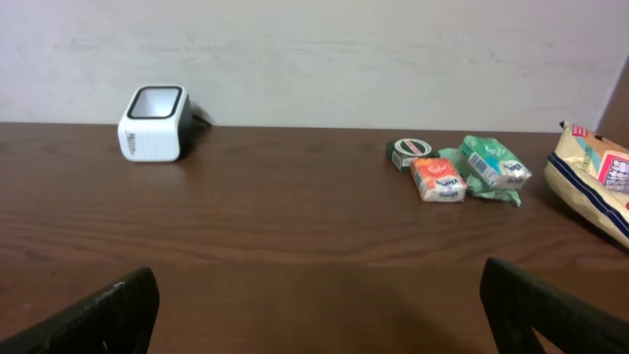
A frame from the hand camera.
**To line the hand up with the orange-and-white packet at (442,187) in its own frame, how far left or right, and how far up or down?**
Right: 0.165 meters and down: 0.111 meters.

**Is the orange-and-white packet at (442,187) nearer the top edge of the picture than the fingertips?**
Yes.

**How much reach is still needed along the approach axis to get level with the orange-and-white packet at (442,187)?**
0.293 meters.

